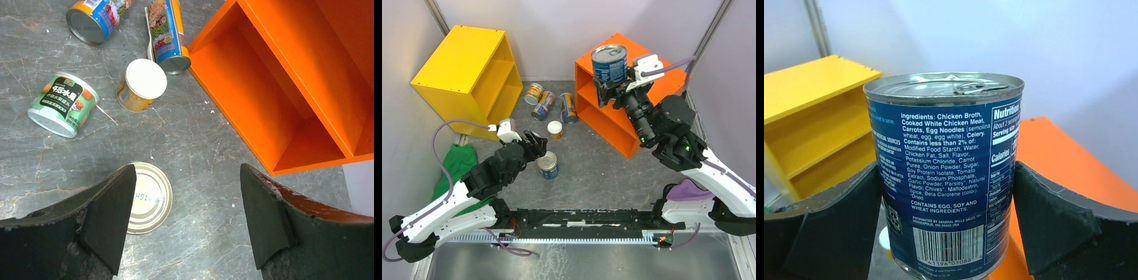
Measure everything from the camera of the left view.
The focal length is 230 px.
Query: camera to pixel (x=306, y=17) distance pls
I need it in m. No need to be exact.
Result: Roughly 0.43 meters.
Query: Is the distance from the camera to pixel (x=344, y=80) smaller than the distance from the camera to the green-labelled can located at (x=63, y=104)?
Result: nope
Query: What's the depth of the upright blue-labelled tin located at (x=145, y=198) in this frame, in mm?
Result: About 268 millimeters from the camera.
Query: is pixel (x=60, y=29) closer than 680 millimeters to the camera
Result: yep
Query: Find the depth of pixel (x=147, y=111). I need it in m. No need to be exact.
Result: Approximately 0.42 meters.
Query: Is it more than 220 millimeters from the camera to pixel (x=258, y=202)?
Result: nope
